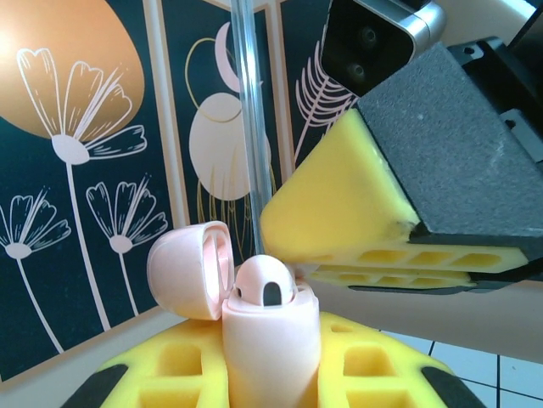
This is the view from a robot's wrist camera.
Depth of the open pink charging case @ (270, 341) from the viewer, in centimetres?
6.0 centimetres
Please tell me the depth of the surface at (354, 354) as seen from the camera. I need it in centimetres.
6.9 centimetres
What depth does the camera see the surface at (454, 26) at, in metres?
0.124 metres
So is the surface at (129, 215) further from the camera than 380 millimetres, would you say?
Yep
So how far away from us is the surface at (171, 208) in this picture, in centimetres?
66.3 centimetres
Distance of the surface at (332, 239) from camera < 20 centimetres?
Yep
